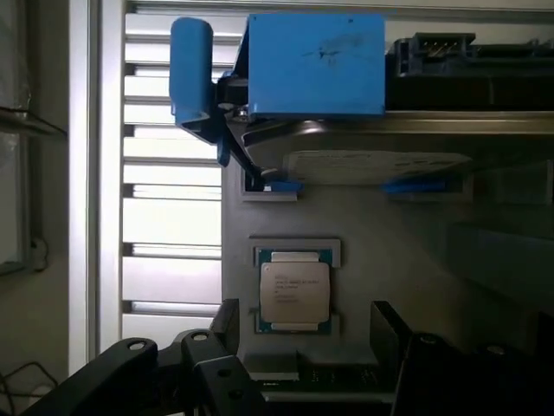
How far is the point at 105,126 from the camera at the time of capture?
225mm

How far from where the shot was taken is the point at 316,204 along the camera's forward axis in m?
0.216

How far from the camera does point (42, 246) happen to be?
1.032 m

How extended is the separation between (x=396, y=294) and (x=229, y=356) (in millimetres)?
156

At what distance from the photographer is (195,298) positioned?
22.8cm

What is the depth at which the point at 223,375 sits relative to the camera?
0.083 meters

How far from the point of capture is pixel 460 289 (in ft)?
0.708

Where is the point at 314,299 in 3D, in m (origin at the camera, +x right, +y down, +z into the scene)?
(0.023, 0.053, 0.206)

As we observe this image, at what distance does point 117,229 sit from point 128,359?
0.515 feet

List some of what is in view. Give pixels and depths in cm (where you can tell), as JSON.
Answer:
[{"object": "cpu", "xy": [294, 291], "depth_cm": 20.6}, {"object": "silver hard drive", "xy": [373, 165]}]

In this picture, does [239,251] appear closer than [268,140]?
No

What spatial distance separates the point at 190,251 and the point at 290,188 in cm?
8.0

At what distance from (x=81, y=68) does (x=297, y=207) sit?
168mm

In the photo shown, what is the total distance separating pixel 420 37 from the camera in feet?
0.220

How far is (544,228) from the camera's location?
0.208 metres

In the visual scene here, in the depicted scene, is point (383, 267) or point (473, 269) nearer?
point (473, 269)

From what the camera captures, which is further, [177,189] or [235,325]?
[177,189]

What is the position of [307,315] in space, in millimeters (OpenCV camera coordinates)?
(19, 63, 206)
